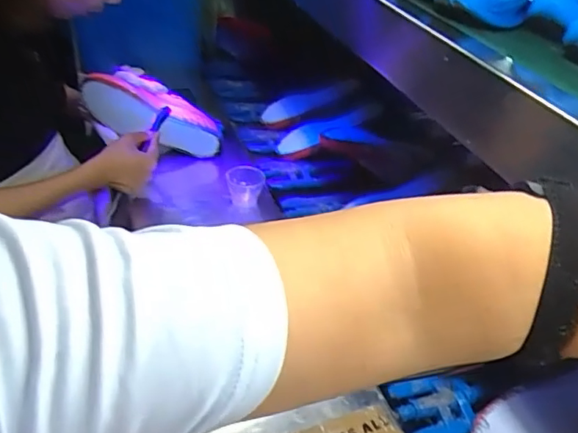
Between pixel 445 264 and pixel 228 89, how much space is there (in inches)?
47.81

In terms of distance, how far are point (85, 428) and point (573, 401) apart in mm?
595

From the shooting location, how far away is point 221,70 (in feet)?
4.67

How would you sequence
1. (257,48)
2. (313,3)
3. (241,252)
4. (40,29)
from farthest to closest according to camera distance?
(257,48)
(313,3)
(40,29)
(241,252)

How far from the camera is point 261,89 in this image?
1396 millimetres

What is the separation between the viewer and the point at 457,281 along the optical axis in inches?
8.93

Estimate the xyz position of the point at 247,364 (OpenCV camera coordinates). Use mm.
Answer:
(-15, 55, 198)

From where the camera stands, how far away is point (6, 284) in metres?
0.17

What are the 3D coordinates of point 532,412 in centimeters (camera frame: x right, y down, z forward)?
(28.5, 22.9, 61.2)

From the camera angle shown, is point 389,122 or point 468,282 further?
point 389,122

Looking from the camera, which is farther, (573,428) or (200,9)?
(200,9)

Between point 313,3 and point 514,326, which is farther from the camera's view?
point 313,3

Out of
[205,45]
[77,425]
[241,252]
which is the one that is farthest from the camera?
[205,45]

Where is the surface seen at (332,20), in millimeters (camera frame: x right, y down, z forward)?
(69, -312, 847)

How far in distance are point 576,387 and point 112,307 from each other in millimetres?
611

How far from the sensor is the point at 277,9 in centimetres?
112.8

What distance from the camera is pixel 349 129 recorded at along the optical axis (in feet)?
3.47

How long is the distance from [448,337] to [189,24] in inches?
52.32

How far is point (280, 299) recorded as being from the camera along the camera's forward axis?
0.20 meters

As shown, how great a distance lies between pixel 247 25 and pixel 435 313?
45.30 inches

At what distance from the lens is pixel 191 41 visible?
1.46 meters

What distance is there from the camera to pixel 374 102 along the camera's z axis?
3.803 ft

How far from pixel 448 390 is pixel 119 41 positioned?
1301mm
